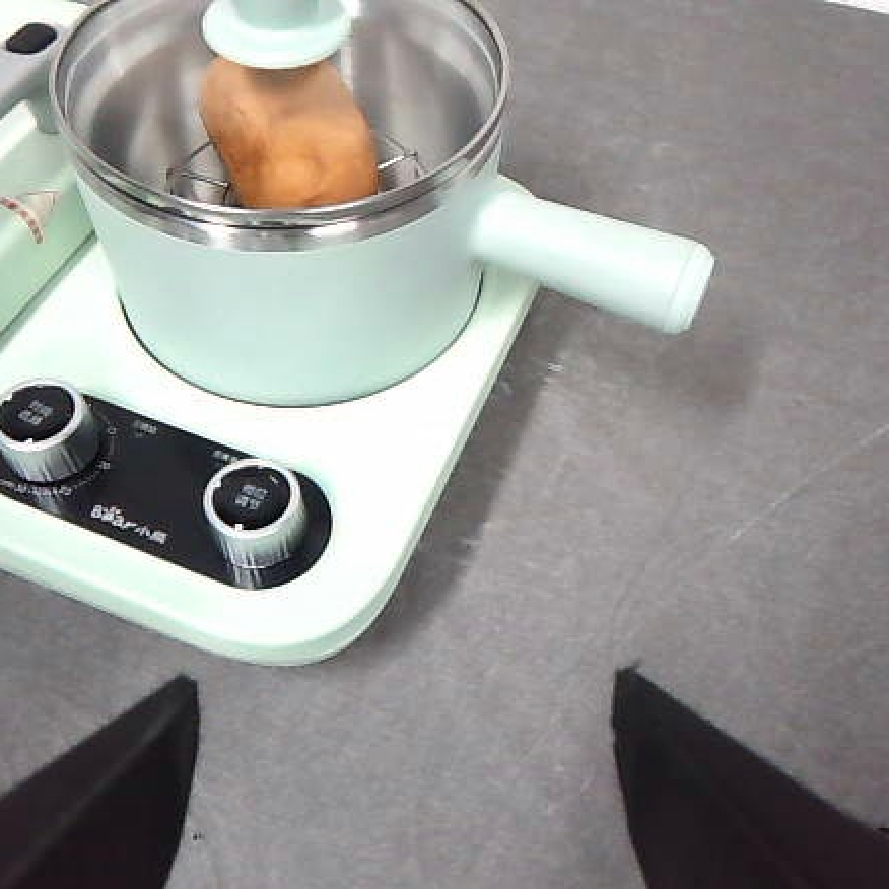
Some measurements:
To reach the potato at (289, 132), the hand has to go left.
The fingertips would draw even with the potato at (289, 132) after a forward move of 23.5 cm.
In the wrist view, the vertical jog that puts the tool tip in line with the potato at (289, 132) is 7.1 cm up.
